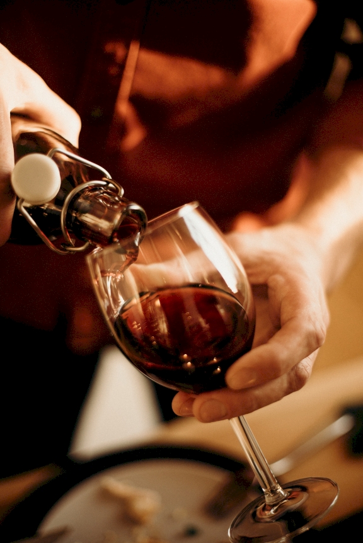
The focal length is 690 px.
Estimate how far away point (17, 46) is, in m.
0.461
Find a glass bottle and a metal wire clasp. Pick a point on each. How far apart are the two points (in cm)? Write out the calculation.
Glass bottle: pixel (69, 198), depth: about 36.5 cm
Metal wire clasp: pixel (67, 201), depth: about 36.6 cm
Offset in the image plane: about 0.2 cm
Depth offset = 36.6 - 36.5 = 0.1 cm
Total distance = sqrt(offset in the image plane^2 + depth offset^2) = sqrt(0.2^2 + 0.1^2) = 0.2 cm
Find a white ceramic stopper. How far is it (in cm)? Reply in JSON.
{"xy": [36, 179], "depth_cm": 34.7}
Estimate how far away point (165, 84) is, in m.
0.489
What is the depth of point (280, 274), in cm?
41.0
